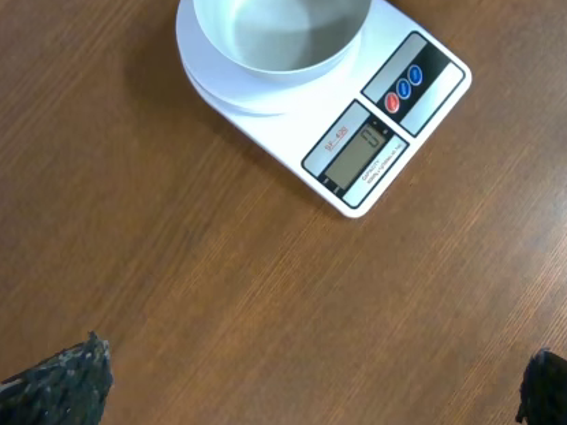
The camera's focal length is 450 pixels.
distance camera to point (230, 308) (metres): 0.350
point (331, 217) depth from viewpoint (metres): 0.351
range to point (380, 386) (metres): 0.327
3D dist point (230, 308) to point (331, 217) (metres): 0.106
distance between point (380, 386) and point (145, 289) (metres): 0.197
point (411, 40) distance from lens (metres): 0.342
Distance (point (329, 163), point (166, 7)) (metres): 0.207
